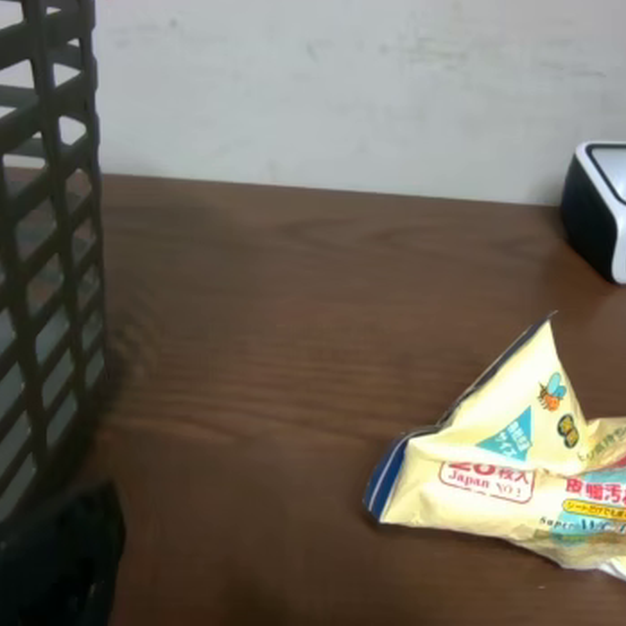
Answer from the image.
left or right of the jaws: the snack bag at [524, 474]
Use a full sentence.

Measured against the claw, the snack bag at [524, 474] lies right.

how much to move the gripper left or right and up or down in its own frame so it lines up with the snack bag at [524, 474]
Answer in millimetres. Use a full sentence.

The alignment correction needed for the snack bag at [524, 474] in the gripper frame is 55 millimetres to the right and 100 millimetres down.

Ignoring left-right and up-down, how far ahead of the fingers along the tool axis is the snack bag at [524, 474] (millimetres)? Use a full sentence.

The approach depth from the fingertips to the snack bag at [524, 474] is about 119 millimetres.

